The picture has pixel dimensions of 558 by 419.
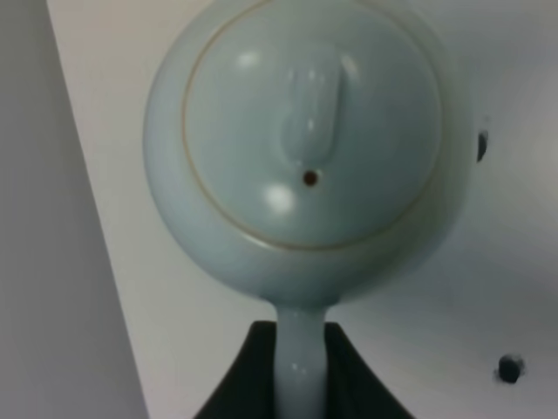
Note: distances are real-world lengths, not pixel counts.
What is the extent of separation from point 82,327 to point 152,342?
3.57 inches

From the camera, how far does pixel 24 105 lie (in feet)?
1.236

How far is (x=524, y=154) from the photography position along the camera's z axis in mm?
192

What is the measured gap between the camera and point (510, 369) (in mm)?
212

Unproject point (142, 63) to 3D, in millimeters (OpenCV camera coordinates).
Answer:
(-75, -79, 296)

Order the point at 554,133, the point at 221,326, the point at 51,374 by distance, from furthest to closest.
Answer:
the point at 51,374
the point at 221,326
the point at 554,133

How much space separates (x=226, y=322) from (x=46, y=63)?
0.214m

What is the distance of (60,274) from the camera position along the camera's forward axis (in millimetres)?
397

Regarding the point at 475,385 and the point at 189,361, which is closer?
the point at 475,385

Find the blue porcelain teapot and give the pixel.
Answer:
(304, 140)

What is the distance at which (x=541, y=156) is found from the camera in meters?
0.189

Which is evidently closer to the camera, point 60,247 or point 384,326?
point 384,326

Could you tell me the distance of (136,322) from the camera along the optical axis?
0.343 metres

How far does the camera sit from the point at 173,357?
33.0 centimetres

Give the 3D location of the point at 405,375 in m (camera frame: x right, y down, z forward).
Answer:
(0.057, 0.075, 0.238)

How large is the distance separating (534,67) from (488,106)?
0.019 m

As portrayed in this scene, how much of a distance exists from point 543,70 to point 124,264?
0.843 ft

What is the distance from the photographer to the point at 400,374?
239mm
